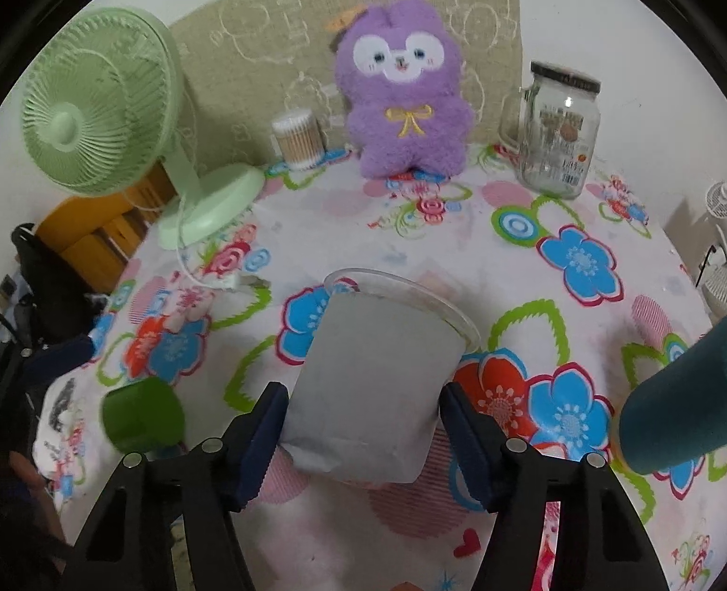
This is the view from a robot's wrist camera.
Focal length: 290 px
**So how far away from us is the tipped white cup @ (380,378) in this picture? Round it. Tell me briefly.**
Somewhere near 4 inches.

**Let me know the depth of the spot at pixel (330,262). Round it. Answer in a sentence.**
It's 9 inches away.

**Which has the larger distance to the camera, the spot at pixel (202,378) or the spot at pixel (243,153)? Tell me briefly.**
Farther: the spot at pixel (243,153)

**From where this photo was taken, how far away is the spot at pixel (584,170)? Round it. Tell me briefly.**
Somewhere near 8 inches.

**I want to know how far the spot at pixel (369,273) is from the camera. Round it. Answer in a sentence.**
The camera is 9 inches from the spot at pixel (369,273).

